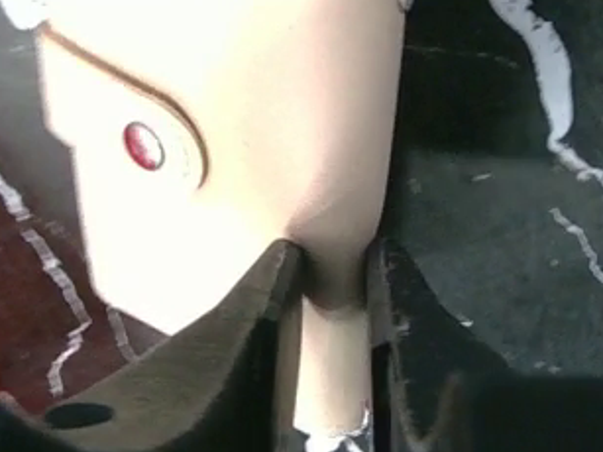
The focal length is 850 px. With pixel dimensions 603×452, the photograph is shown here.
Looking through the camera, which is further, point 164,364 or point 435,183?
point 435,183

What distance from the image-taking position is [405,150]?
0.173 meters

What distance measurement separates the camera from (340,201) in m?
0.148

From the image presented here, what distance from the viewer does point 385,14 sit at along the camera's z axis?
0.132m

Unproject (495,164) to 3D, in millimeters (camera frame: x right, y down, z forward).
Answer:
(39, -12, 167)

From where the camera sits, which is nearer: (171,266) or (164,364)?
(164,364)

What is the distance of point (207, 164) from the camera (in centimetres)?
15.4

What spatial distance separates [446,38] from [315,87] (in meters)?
0.034

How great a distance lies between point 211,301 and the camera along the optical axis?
0.570 feet

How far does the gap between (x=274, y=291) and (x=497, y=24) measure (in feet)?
0.230

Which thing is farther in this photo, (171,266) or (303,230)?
(171,266)

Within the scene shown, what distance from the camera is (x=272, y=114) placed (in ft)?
0.466

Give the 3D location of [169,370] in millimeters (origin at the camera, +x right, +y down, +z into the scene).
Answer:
(-13, 14, 88)

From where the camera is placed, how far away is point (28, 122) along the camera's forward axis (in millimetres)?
201

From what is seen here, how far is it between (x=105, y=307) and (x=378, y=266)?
0.388ft

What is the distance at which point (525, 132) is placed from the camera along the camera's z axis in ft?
0.529
